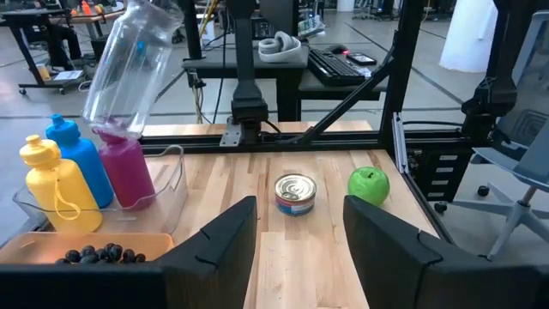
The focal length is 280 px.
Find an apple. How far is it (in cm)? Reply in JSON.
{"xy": [369, 185], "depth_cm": 52.2}
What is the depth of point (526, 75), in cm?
117.4
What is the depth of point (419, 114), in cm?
296.4
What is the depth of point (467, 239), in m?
1.557
